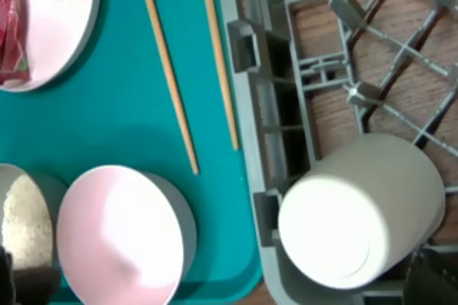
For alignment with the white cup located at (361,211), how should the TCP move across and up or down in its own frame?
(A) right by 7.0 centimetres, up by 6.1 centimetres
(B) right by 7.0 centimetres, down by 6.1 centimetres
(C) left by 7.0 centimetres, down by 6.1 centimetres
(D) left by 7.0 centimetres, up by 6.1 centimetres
B
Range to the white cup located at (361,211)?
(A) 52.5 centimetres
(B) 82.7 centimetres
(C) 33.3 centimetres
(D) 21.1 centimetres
D
